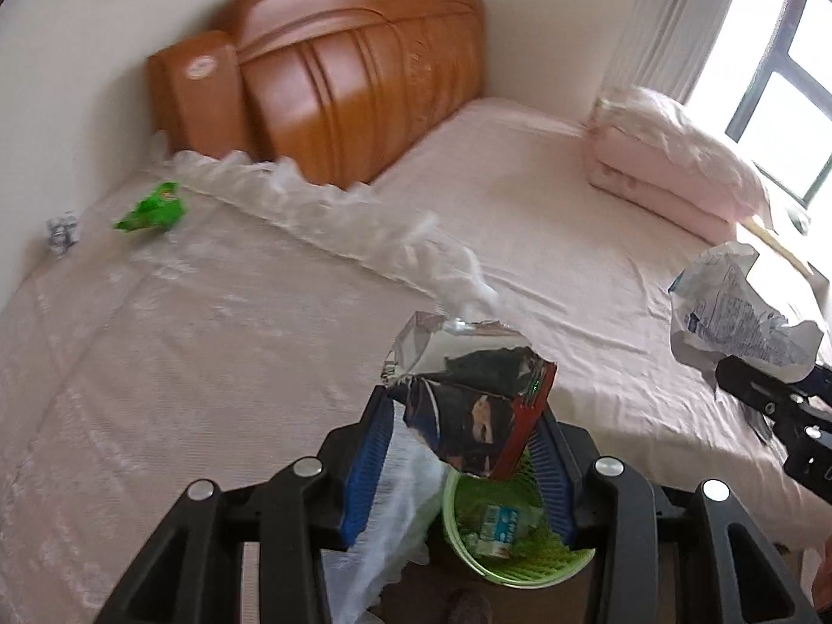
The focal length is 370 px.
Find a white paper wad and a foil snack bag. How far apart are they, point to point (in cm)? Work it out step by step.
White paper wad: pixel (720, 317), depth ≈ 15.4 cm
Foil snack bag: pixel (471, 385), depth ≈ 10.2 cm
Gap across the image ≈ 13.3 cm
Depth gap = 15.4 - 10.2 = 5.2 cm
Total distance = sqrt(gap across the image^2 + depth gap^2) = sqrt(13.3^2 + 5.2^2) = 14.3 cm
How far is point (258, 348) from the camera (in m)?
0.276
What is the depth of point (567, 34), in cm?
126.6
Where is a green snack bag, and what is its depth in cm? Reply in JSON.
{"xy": [163, 207], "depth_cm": 31.0}
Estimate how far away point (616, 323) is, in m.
0.796
